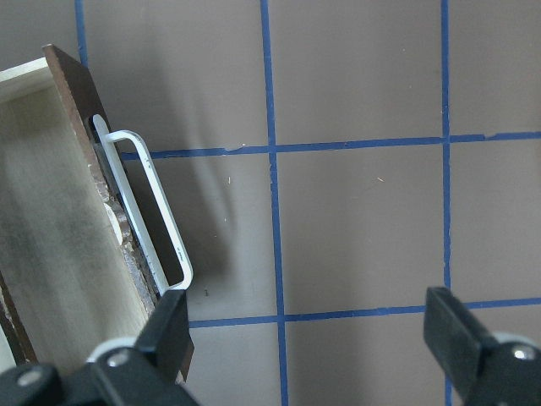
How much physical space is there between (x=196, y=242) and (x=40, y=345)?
0.206 m

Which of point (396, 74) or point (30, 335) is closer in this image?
point (30, 335)

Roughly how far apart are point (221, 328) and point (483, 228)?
388 millimetres

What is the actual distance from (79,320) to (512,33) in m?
0.635

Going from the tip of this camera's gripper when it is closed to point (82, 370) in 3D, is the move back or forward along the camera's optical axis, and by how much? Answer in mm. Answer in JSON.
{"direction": "back", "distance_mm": 56}

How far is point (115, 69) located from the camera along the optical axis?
19.87 inches

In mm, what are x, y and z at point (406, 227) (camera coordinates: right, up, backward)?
(177, -35, -543)

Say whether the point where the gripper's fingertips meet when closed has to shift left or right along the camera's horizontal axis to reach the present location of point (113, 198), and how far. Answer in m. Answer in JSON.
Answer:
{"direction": "left", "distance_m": 0.154}

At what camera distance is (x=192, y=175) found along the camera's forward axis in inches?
20.56

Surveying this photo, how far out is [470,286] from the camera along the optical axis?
21.88 inches

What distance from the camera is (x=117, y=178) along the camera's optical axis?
35.8 centimetres

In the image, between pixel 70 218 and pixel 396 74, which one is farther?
pixel 396 74

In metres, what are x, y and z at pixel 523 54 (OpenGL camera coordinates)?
(0.330, 0.197, -0.527)

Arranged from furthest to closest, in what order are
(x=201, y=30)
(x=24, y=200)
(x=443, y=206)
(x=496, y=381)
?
1. (x=443, y=206)
2. (x=201, y=30)
3. (x=24, y=200)
4. (x=496, y=381)

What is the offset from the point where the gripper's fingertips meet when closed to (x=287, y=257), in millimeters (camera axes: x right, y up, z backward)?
(3, -38, -380)

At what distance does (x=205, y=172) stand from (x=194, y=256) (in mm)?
114

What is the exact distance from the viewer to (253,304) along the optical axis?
543 mm

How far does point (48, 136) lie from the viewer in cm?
39.3

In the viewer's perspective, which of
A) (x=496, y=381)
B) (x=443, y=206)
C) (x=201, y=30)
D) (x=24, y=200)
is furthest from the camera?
(x=443, y=206)

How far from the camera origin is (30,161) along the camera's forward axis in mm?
393

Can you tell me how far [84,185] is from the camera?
398mm

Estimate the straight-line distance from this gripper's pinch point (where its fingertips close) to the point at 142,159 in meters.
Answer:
0.260

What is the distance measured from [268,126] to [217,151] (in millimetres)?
75

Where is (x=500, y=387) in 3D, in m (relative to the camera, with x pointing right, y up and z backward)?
(0.048, -0.040, -0.085)

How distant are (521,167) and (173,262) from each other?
1.613ft

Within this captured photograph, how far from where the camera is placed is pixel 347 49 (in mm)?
516

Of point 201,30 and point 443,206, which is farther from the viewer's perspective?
point 443,206
